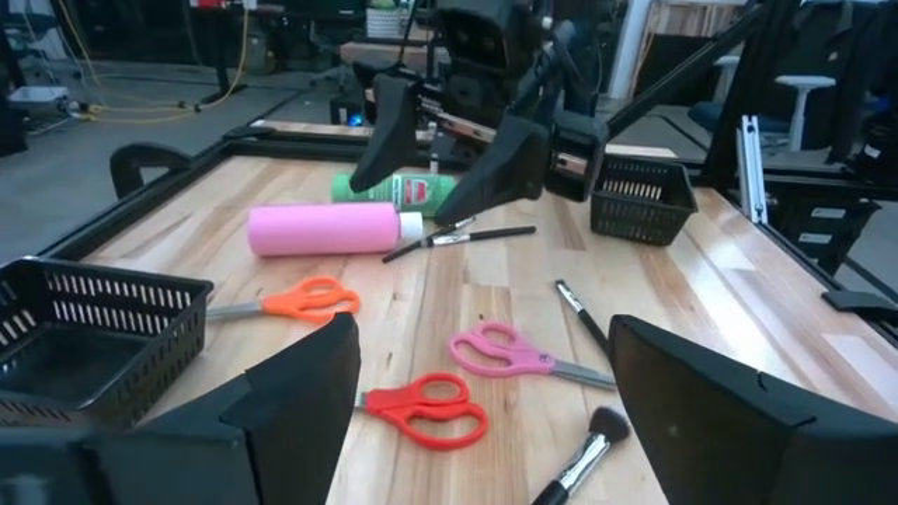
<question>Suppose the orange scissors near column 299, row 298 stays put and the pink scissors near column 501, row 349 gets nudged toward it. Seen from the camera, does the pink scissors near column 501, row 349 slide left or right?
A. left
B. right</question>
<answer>A</answer>
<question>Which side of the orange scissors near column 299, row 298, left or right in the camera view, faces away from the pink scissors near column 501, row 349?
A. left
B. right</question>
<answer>A</answer>
